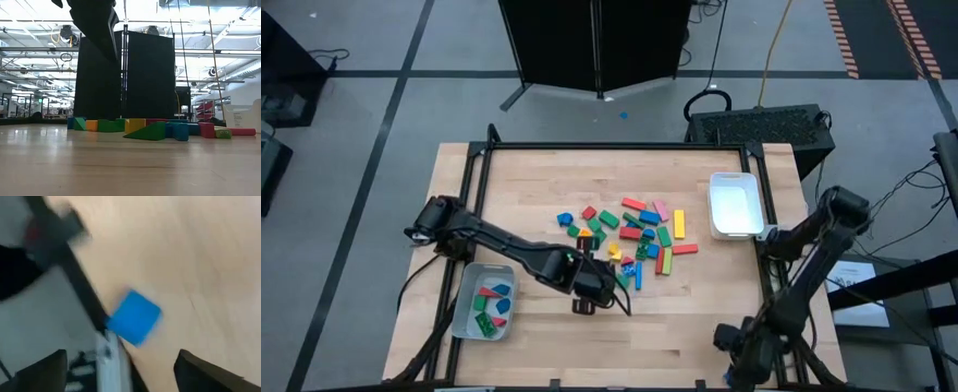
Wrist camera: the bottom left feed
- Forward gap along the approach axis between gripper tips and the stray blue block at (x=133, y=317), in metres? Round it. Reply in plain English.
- Approx. 0.06 meters.
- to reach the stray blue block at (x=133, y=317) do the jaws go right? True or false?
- true
